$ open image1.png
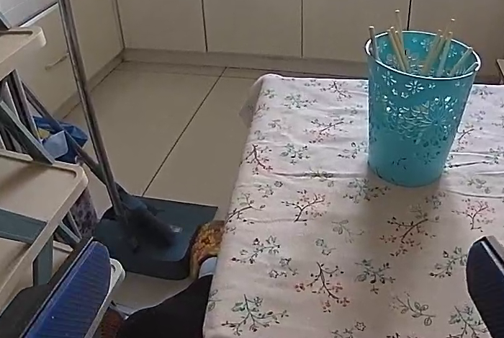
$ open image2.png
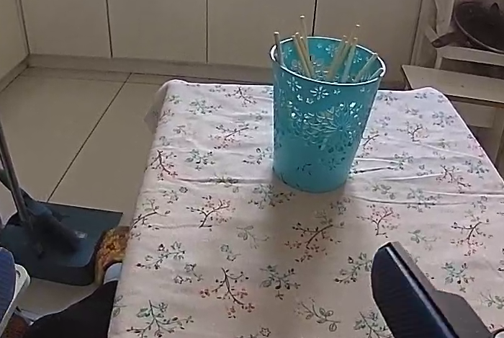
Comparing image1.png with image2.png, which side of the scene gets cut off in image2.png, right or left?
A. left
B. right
A

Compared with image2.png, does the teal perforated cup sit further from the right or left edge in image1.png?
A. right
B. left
B

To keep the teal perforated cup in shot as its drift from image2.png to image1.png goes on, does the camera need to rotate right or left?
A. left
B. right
B

